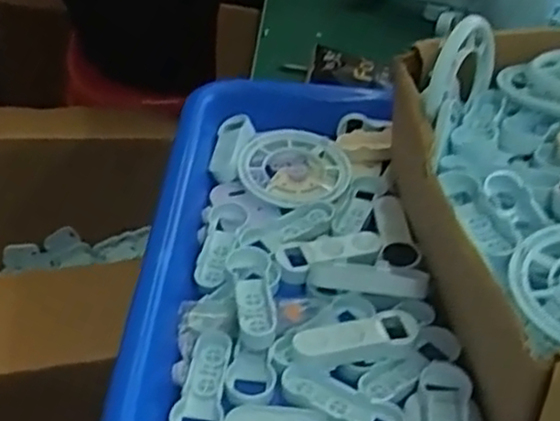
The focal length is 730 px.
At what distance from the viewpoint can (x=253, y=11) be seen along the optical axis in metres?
0.69

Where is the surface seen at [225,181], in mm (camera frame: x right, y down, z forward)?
(-27, -14, 366)

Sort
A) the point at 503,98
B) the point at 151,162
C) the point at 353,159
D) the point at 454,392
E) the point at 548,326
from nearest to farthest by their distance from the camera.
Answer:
the point at 548,326
the point at 454,392
the point at 503,98
the point at 353,159
the point at 151,162

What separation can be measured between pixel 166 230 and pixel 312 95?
0.13 m

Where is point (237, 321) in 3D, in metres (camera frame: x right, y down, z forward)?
(-0.017, 0.044, 0.286)

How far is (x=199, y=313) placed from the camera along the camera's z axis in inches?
11.58

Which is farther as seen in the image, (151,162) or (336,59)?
(151,162)

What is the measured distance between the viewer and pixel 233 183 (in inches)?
14.44

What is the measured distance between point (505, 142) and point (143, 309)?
0.16 meters

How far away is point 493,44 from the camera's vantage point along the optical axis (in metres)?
0.33

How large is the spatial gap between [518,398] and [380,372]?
68 mm

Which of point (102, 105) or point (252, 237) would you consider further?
point (102, 105)

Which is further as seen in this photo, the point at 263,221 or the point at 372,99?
the point at 372,99

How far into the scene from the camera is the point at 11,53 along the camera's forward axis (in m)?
1.28

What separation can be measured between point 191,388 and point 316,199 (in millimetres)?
119

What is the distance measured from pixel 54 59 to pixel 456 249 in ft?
3.65

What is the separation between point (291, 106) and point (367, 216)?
8.3cm

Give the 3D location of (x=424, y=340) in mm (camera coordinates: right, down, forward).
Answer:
(60, 54, 302)

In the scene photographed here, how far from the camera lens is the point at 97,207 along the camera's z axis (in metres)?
0.84

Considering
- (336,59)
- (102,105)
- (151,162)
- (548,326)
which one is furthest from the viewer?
(102,105)

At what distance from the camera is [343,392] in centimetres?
27.6

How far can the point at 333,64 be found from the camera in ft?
1.39

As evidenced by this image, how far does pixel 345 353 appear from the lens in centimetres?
27.8
